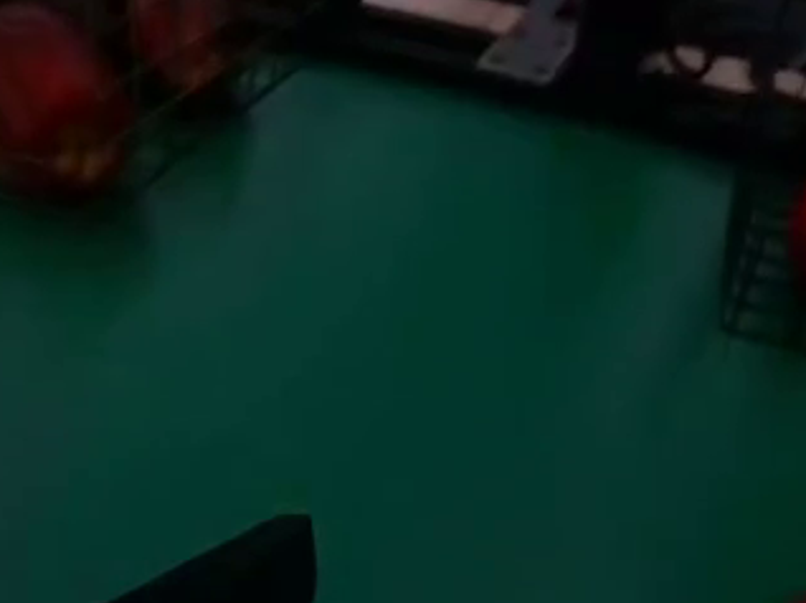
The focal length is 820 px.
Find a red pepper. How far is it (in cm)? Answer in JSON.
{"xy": [39, 105], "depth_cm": 35.5}
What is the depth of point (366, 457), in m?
0.31
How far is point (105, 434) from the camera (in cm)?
29.7
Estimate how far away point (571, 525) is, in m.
0.29
